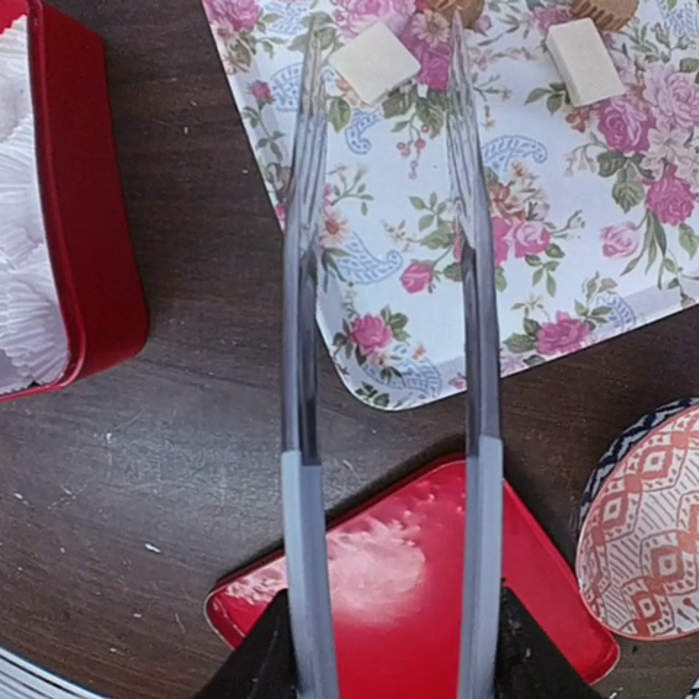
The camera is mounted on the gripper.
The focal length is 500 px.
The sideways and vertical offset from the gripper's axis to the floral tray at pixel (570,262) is 7.6 cm to the right and 4.0 cm up.
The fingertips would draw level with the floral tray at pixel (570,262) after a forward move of 13.4 cm.
